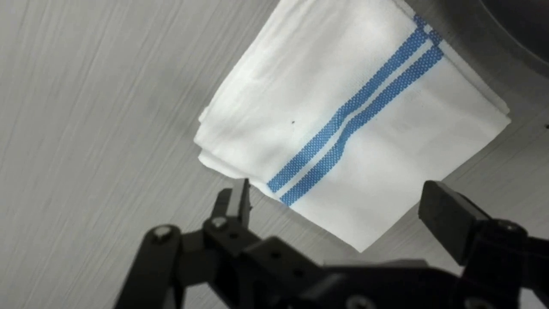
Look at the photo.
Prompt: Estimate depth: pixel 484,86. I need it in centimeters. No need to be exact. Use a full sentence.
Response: The camera sees pixel 484,86 at a depth of 20 centimeters.

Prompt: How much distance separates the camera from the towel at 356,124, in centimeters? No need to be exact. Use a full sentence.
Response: The distance between the lens and the towel at 356,124 is 21 centimeters.

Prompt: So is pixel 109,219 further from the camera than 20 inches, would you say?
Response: no

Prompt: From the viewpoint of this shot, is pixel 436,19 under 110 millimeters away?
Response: no

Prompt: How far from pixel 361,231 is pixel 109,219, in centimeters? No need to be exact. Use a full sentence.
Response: A string stretched from pixel 109,219 to pixel 361,231 would measure 21 centimeters.

